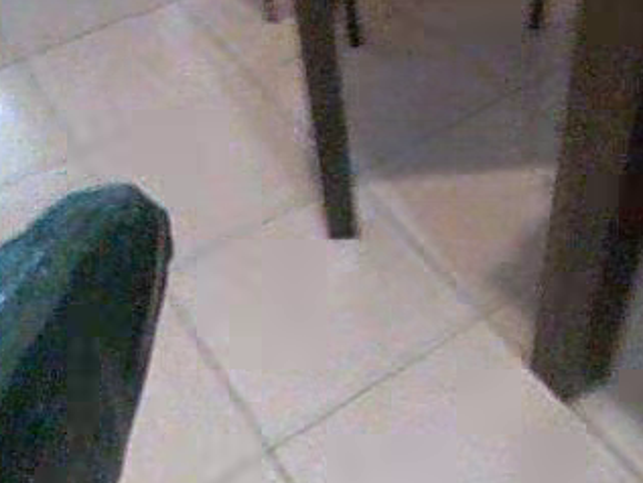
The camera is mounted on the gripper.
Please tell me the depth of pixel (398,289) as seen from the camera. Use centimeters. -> Its depth is about 95.5 cm.
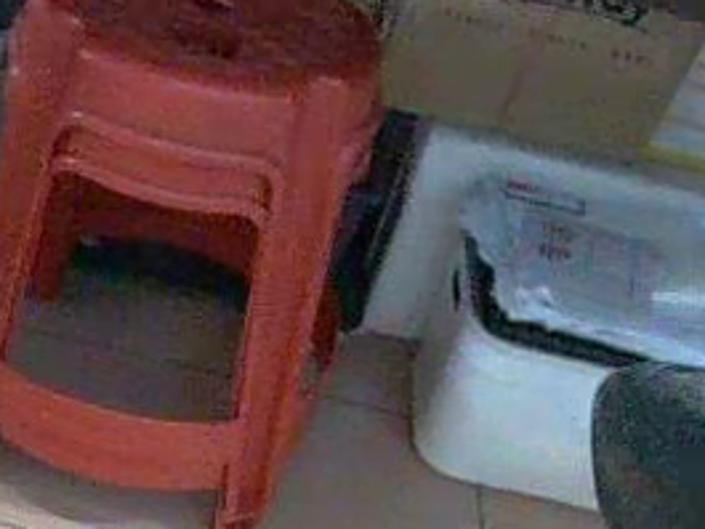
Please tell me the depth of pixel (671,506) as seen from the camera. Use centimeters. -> Its depth is about 9.5 cm.
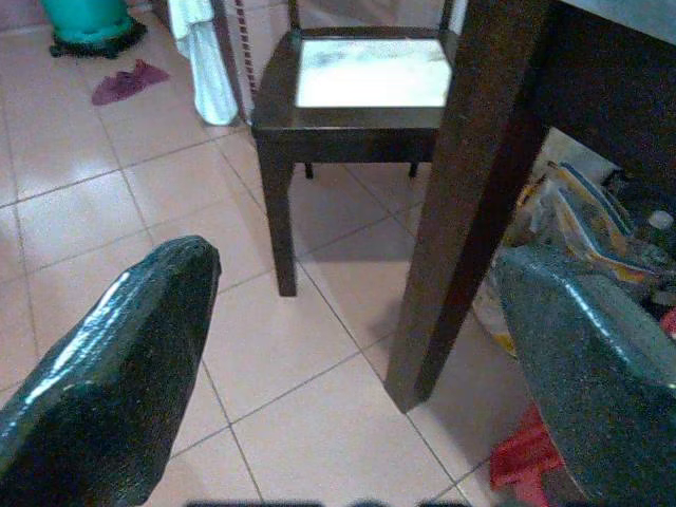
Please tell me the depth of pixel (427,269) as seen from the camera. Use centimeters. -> Its depth is about 47.6 cm.
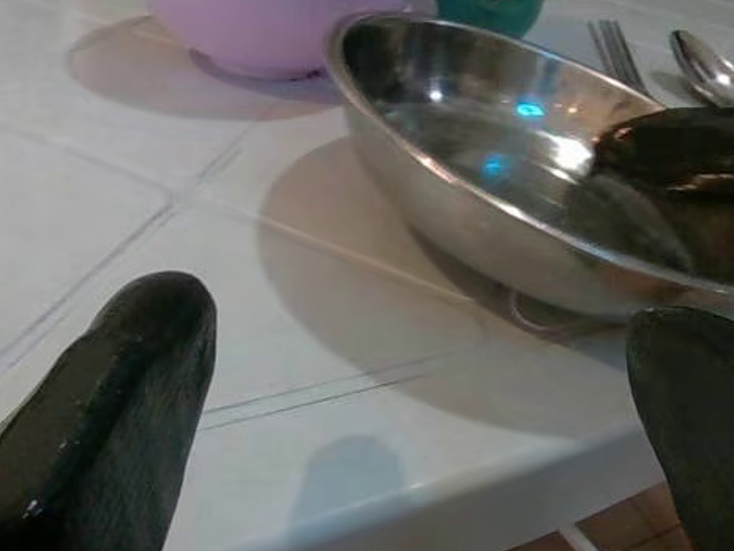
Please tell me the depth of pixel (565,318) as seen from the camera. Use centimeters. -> Its depth is about 19.0 cm.
